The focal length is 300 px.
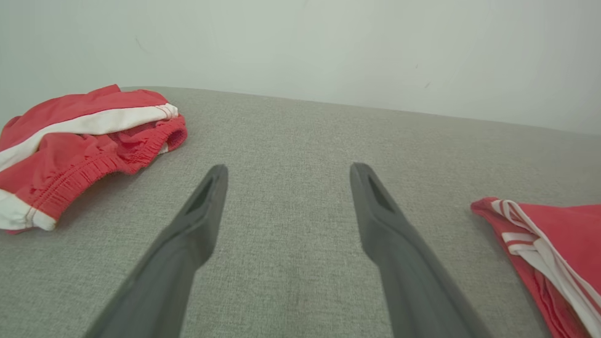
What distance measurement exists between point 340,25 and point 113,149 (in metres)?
0.461

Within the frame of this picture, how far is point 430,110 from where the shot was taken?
0.637m

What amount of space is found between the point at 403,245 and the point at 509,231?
20.0cm

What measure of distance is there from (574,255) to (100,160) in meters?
0.348

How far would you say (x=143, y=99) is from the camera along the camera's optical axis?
1.066ft

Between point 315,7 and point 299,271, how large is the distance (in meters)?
0.493

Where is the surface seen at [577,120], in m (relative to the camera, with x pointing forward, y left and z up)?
(0.648, -0.608, 0.107)

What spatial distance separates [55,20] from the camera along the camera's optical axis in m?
0.530

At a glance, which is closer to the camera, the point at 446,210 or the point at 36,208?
the point at 36,208

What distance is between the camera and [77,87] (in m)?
0.599

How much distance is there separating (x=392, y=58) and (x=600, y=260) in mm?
468

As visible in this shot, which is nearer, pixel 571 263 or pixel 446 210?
pixel 571 263

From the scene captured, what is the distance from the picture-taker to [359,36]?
21.91 inches

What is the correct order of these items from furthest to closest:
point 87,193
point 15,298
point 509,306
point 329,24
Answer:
point 329,24 → point 87,193 → point 509,306 → point 15,298

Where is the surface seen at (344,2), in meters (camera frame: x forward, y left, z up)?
(0.527, -0.080, 0.301)

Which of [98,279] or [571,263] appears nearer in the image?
[98,279]

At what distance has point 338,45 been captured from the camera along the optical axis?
0.565m

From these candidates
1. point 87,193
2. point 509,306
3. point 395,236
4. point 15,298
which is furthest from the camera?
point 87,193

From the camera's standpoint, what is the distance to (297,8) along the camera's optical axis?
1.744 ft

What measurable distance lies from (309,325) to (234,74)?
52.3 centimetres

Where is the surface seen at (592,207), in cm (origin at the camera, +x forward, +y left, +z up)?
(25.8, -25.5, -3.4)

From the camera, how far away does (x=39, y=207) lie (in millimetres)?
181

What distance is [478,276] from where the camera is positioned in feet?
0.695
